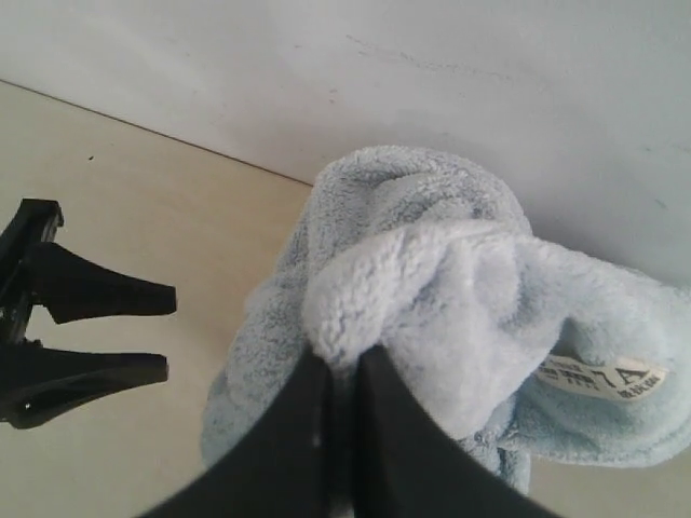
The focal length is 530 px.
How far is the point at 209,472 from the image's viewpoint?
0.07 meters

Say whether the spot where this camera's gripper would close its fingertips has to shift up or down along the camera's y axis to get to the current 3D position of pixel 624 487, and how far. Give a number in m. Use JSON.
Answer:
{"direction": "down", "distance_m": 0.079}

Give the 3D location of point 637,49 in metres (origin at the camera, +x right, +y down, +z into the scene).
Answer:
(0.080, -0.051, 0.146)

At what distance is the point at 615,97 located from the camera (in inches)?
6.52

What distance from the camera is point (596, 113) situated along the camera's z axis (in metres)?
0.18

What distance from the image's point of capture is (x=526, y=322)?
13.3 centimetres

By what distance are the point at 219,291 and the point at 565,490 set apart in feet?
0.77

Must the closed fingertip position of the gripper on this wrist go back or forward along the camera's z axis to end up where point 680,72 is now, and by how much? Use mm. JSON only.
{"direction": "forward", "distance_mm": 25}

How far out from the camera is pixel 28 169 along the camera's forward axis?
1.693ft

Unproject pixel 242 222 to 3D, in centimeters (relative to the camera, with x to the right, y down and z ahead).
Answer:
(-7.4, -1.1, 39.1)

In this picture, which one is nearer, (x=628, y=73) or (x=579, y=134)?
(x=628, y=73)

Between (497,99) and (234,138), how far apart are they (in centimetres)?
22.4

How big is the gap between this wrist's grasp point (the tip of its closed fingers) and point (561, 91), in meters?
0.12

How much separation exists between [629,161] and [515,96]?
0.05m

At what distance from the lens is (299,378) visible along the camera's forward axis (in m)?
0.10

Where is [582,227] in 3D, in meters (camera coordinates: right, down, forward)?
(0.109, -0.005, 0.245)

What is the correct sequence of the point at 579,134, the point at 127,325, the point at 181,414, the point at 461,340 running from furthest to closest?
1. the point at 127,325
2. the point at 181,414
3. the point at 579,134
4. the point at 461,340

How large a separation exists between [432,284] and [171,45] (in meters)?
0.24

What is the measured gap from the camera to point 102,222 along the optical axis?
442 millimetres

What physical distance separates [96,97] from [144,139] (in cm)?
5.0

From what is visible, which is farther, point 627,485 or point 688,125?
point 627,485

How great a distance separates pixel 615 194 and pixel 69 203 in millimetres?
433

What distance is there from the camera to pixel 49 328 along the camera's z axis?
400 mm

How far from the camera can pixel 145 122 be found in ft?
1.50

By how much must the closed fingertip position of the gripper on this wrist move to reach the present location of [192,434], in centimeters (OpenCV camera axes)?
(-8.9, 8.5, 19.8)

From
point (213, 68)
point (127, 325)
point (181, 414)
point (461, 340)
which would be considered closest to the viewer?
point (461, 340)
